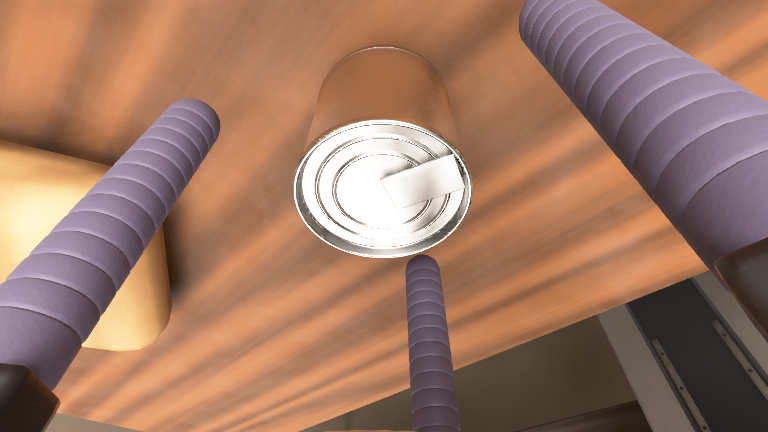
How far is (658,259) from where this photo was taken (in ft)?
0.748

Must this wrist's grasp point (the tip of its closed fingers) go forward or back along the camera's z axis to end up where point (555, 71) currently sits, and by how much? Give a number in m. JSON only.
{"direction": "back", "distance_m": 0.060}

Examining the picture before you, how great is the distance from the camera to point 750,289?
0.111 ft

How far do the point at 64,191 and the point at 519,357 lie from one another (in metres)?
1.907

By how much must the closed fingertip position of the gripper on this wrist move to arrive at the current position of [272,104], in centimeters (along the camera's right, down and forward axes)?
(-4.9, -2.3, 1.8)

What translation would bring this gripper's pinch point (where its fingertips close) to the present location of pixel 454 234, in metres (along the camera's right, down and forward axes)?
(0.042, 0.036, 0.074)

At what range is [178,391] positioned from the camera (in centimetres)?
37.7

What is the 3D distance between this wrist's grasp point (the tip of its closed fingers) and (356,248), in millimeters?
39

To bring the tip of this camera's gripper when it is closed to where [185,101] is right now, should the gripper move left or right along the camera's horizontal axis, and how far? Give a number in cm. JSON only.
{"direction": "left", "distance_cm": 6.4}

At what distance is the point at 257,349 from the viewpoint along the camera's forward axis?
313 millimetres

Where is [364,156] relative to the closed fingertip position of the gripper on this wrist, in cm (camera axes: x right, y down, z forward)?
(-0.6, 0.7, -3.1)

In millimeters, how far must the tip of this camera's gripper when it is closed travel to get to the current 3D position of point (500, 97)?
58

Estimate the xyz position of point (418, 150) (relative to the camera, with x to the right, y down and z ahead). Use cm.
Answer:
(1.0, -1.9, 10.7)

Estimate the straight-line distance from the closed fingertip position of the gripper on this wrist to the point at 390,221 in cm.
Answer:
2.9

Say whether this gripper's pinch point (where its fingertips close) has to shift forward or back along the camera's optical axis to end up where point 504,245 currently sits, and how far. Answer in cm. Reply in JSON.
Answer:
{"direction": "forward", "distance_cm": 8.1}

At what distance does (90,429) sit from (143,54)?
2.007 meters

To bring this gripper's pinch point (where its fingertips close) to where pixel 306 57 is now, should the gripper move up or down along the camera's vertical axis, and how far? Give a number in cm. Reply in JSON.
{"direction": "up", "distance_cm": 3.8}

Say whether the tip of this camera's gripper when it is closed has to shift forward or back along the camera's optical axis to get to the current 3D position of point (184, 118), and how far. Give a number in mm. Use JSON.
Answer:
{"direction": "back", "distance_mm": 28}

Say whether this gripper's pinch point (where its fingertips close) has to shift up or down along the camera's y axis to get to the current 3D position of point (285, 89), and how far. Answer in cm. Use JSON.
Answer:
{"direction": "up", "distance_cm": 2.8}
